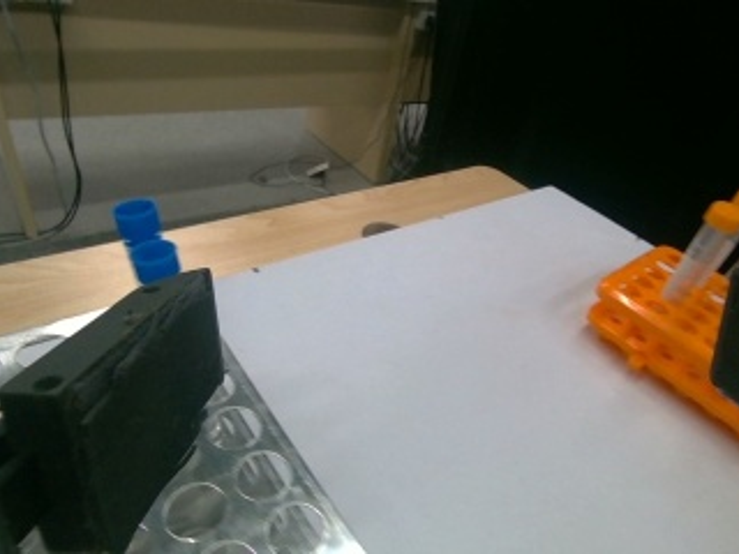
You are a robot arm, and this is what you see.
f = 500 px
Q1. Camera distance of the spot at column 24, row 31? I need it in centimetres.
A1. 118.8 cm from the camera.

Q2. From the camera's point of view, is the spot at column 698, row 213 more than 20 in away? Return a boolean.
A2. True

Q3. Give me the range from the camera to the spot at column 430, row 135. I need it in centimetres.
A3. It's roughly 149.1 cm from the lens.

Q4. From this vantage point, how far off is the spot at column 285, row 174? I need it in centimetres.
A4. It's roughly 197.4 cm from the lens.

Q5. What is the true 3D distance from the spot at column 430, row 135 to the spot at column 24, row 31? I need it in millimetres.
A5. 1011 mm or so.

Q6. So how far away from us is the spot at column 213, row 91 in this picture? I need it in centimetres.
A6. Roughly 150.8 cm from the viewpoint.

